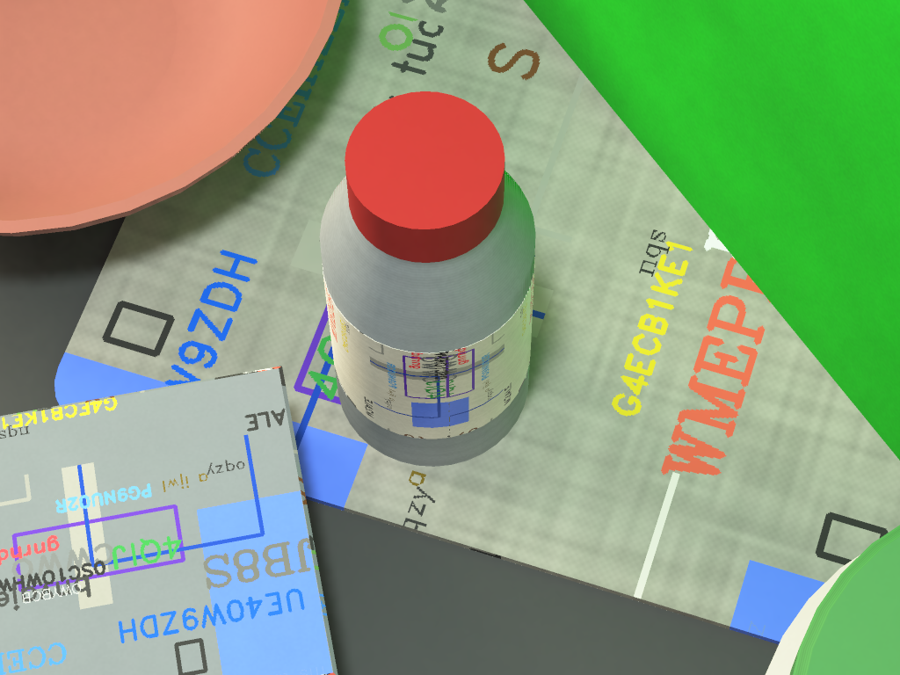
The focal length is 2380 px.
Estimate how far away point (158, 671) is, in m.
0.47
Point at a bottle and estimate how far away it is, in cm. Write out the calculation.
Position in the image: (429, 281)
Edge pixels: (324, 275), (534, 282)
Apparent size = √((534 - 324)² + (282 - 275)²) = 210 px
Actual size ≈ 4.2 cm
Depth = focal length · actual size / apparent size = 2380 · 4.2 / 210 = 47.6 cm
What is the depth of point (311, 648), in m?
0.47
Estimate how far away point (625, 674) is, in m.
0.50
